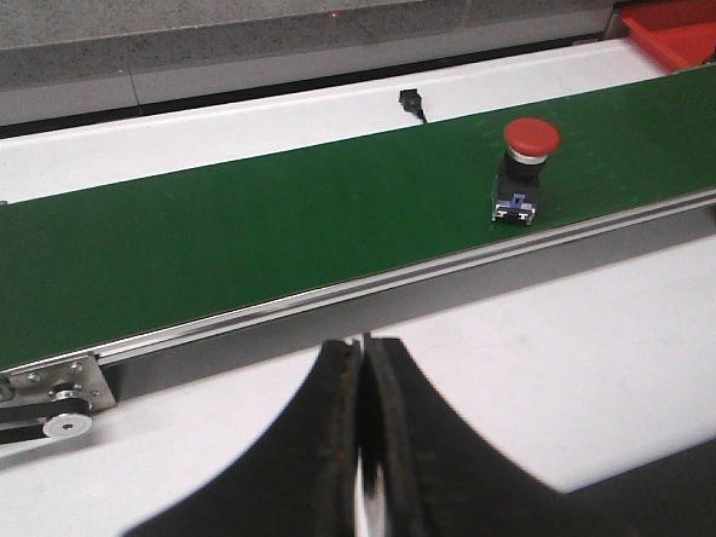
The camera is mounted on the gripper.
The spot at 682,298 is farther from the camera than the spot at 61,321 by 11.0 cm.
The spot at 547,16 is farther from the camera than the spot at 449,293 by 20.7 cm.
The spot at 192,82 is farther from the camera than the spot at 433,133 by 11.4 cm.
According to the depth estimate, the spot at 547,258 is 52.1 cm from the camera.
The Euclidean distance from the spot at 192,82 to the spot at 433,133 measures 27.9 cm.
